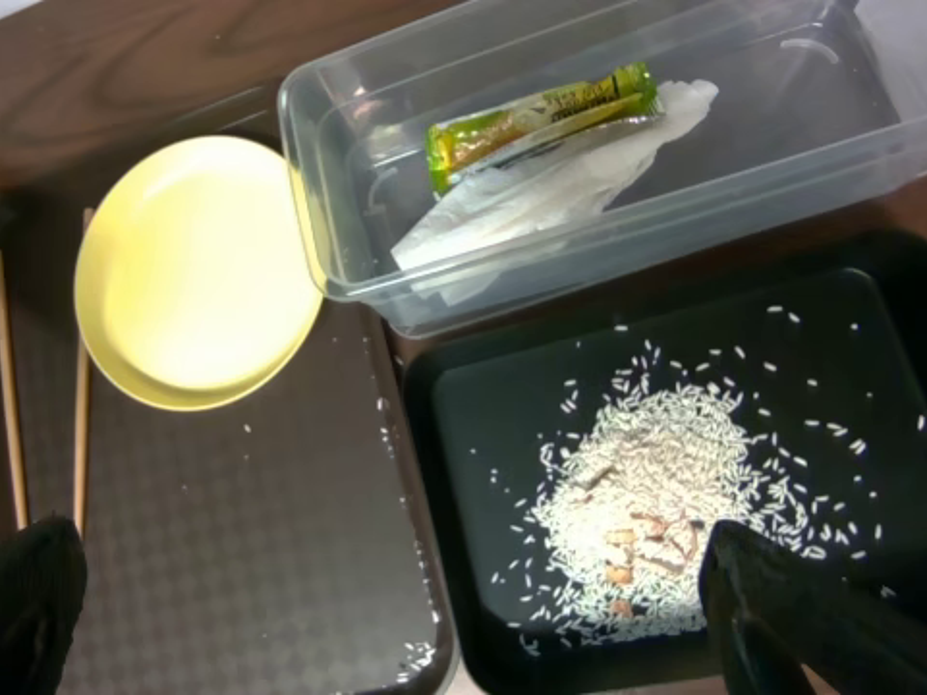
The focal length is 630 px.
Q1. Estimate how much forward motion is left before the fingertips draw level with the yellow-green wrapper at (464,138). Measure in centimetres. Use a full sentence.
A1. The axial distance from the jaws to the yellow-green wrapper at (464,138) is 32.2 cm.

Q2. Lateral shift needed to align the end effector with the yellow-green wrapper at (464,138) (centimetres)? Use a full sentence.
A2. The sideways correction needed to align the end effector with the yellow-green wrapper at (464,138) is 4.6 cm to the right.

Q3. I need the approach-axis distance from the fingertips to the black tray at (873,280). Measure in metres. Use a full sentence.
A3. Moving straight along its axis, the tool tip reaches the level of the black tray at (873,280) after 0.246 m.

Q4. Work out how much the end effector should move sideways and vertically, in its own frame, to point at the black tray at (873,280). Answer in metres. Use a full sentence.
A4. Move the gripper 0.259 m to the right and 0.035 m down.

